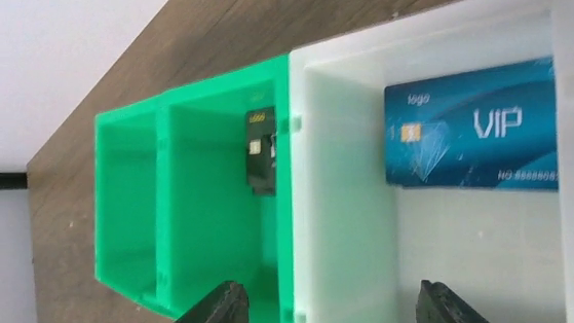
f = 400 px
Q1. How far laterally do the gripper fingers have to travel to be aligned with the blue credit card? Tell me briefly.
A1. Best guess: 6.7 centimetres right.

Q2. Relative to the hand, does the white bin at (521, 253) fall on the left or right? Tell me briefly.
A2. My answer: right.

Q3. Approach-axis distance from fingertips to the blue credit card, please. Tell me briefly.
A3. Roughly 10.3 centimetres.

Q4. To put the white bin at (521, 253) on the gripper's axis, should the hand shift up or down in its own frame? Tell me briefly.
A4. The gripper should go down.

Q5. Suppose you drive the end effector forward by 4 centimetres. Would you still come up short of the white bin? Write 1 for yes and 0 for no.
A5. 1

